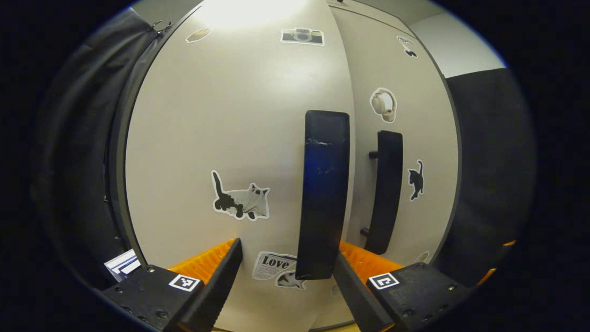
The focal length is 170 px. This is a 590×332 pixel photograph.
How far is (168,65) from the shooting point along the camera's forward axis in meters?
0.128

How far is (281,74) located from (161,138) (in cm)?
13.9

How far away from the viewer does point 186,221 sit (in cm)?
13.3

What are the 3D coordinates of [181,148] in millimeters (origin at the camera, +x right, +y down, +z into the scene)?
(-105, -19, 132)

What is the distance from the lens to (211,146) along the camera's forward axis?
13.5cm

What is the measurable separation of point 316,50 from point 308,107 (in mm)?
84

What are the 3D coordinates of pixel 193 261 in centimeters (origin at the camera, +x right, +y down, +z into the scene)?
(-6.8, 7.5, 8.3)

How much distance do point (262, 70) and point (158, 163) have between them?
0.484 ft

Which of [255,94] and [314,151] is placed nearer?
[314,151]

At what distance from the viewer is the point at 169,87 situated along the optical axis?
129 millimetres

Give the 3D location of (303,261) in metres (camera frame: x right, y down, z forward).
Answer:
(0.008, 0.083, 0.111)

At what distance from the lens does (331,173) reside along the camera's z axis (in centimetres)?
10.9

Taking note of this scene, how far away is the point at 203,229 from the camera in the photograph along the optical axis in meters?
0.135

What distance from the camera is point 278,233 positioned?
0.460 ft

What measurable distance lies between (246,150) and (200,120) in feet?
0.183

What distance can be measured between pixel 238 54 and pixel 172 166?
0.484 ft

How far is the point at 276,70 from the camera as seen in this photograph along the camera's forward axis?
13.8 cm

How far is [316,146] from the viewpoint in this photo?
0.108 meters

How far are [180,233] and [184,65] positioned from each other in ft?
0.688

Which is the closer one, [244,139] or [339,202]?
[339,202]

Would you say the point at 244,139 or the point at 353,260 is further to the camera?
the point at 244,139
